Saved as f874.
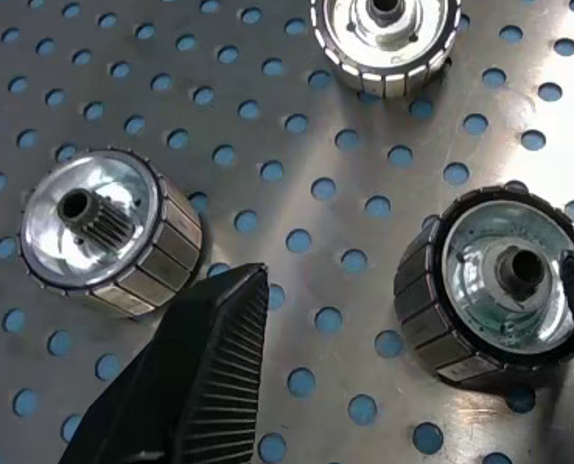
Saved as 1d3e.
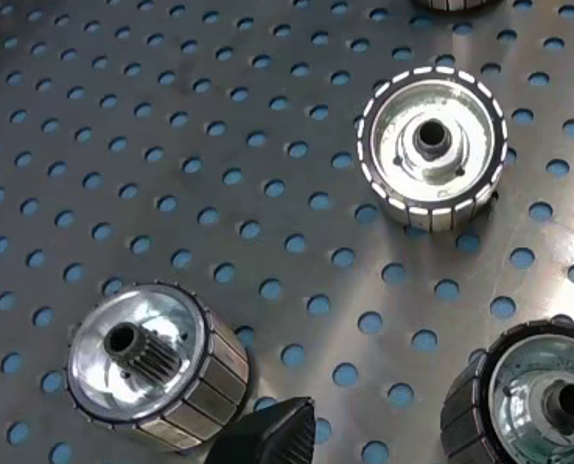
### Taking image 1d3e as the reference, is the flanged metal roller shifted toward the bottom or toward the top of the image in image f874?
toward the top

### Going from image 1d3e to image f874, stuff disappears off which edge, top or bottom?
top

